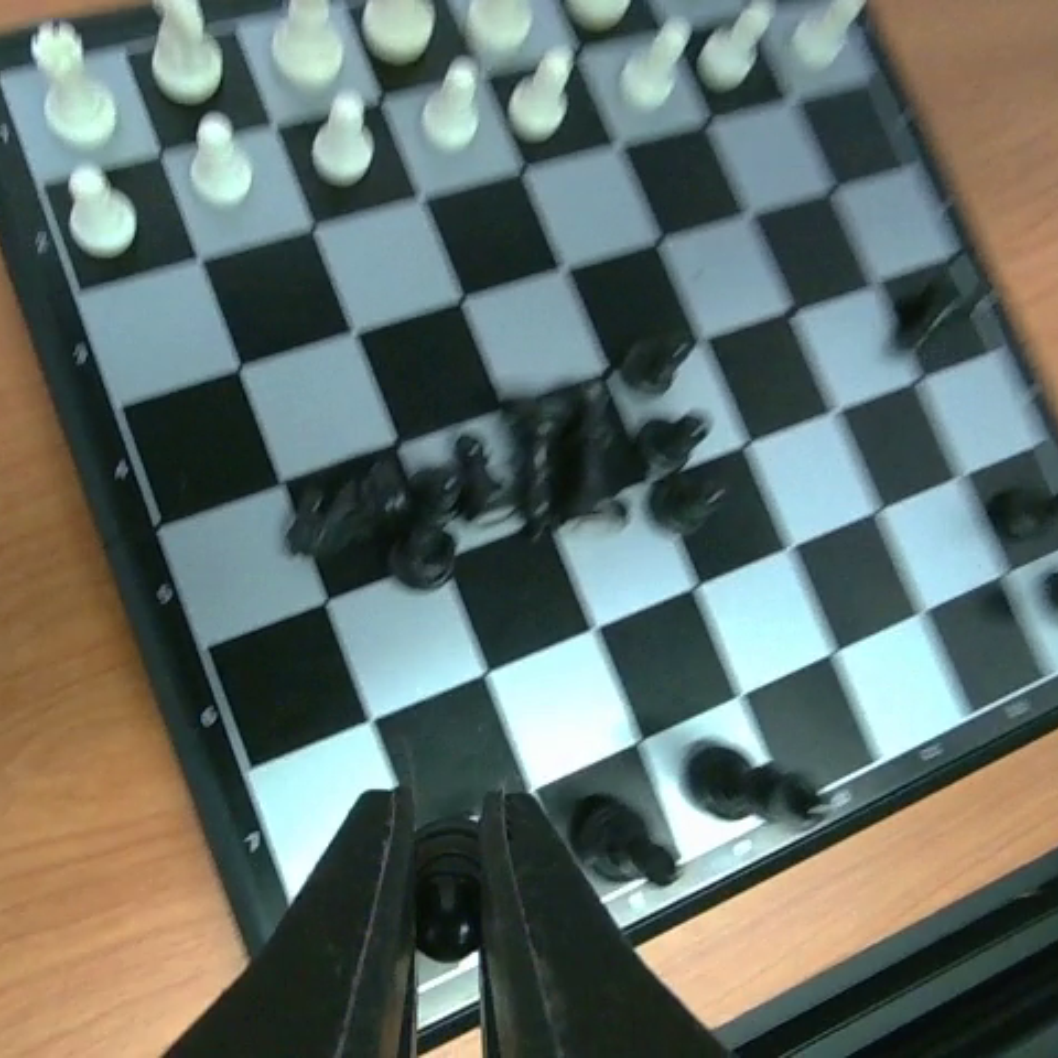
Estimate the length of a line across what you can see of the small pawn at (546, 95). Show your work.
Actual size: about 2.0 cm
Edges: (515, 128), (569, 73)
Apparent size = sqrt((569 - 515)^2 + (128 - 73)^2) = 77 px
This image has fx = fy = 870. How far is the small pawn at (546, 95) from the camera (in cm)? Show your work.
Depth = focal length * actual size / apparent size = 870 * 2.0 / 77 = 22.6 cm
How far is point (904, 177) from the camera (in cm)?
27.0
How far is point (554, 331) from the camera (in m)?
0.239
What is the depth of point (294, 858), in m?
0.205
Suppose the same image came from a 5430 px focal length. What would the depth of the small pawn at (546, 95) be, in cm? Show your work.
Depth = focal length * actual size / apparent size = 5430 * 2.0 / 77 = 141.0 cm
